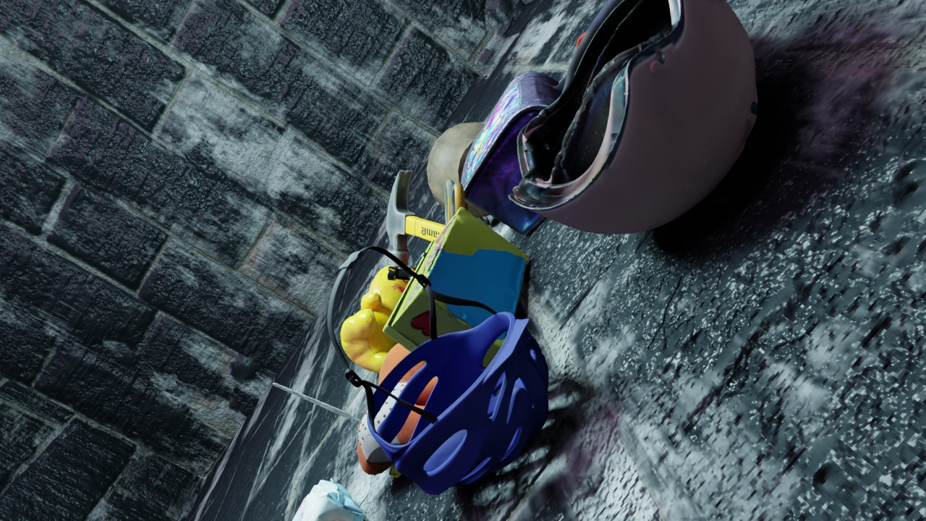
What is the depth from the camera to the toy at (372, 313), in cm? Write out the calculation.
Edge pixels: (402, 279), (353, 362)
Real size across the view ≈ 16.0 cm
Apparent size = √((402 - 353)² + (362 - 279)²) = 96 px
Focal length ≈ 660 px
Distance = focal length × real size / apparent size = 660 × 16.0 / 96 = 110.0 cm
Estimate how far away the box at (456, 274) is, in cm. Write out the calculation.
Edge pixels: (491, 227), (409, 349)
Real size across the view ≈ 17.4 cm
Apparent size = √((491 - 409)² + (349 - 227)²) = 147 px
Distance = focal length × real size / apparent size = 660 × 17.4 / 147 = 78.1 cm
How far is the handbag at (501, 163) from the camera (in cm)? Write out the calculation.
Edge pixels: (539, 72), (519, 233)
Real size across the view ≈ 23.3 cm
Apparent size = √((539 - 519)² + (233 - 72)²) = 162 px
Distance = focal length × real size / apparent size = 660 × 23.3 / 162 = 94.9 cm
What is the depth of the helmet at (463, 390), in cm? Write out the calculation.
Edge pixels: (426, 278), (426, 493)
Real size across the view ≈ 19.2 cm
Apparent size = 493 - 278 = 215 px
Distance = focal length × real size / apparent size = 660 × 19.2 / 215 = 58.9 cm
